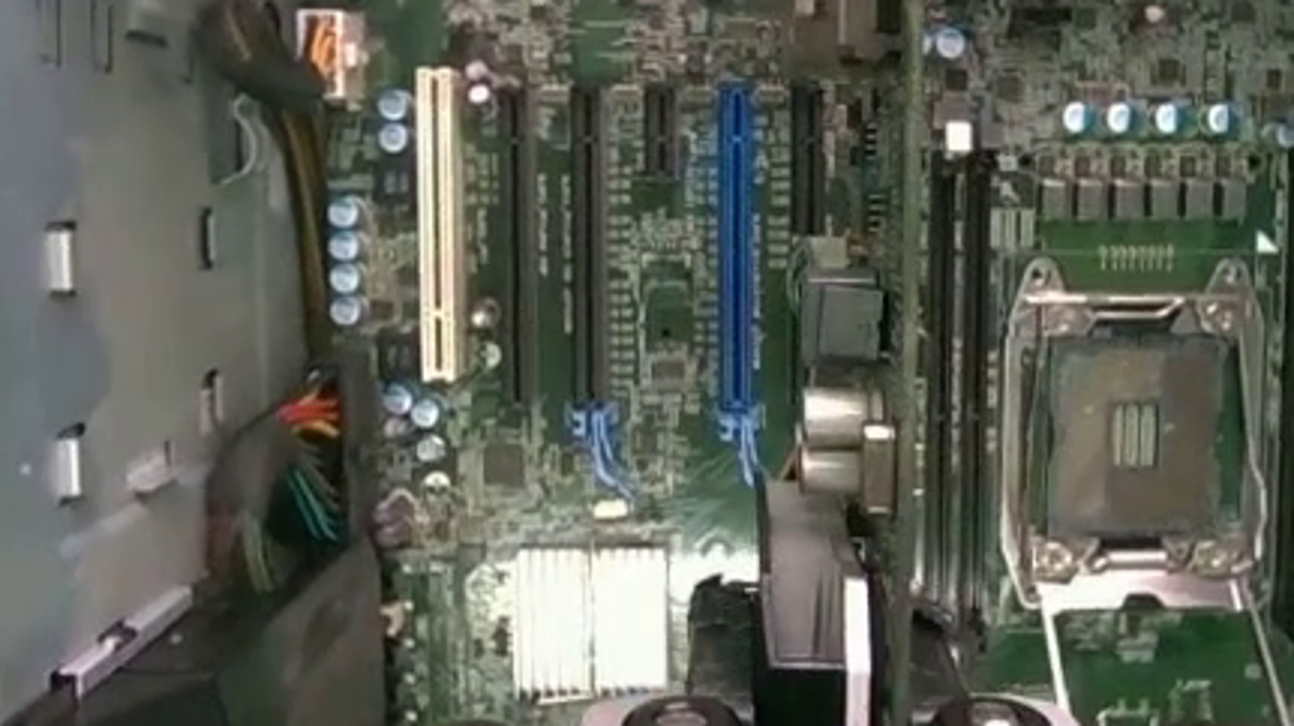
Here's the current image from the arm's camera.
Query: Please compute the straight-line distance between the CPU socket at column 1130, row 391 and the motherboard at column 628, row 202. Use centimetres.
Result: 15.4 centimetres
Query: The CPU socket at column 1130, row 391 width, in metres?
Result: 0.073 metres
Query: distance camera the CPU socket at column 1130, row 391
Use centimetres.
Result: 34.1 centimetres
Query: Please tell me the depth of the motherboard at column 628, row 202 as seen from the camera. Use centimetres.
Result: 33.5 centimetres
